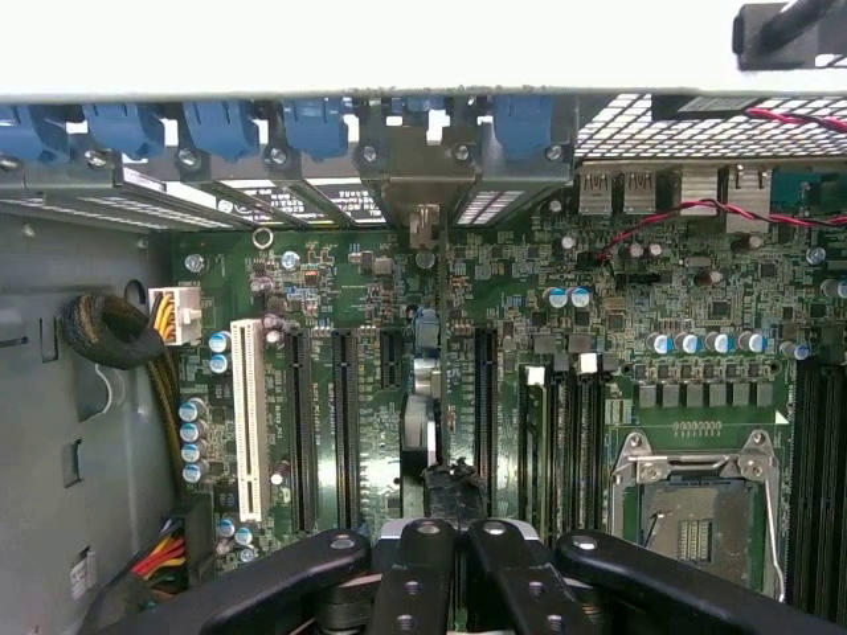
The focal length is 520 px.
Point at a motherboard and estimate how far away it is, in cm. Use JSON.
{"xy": [610, 389], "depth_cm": 23.0}
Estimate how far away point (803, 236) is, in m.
0.225
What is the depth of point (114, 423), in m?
0.196
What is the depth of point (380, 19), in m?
0.074
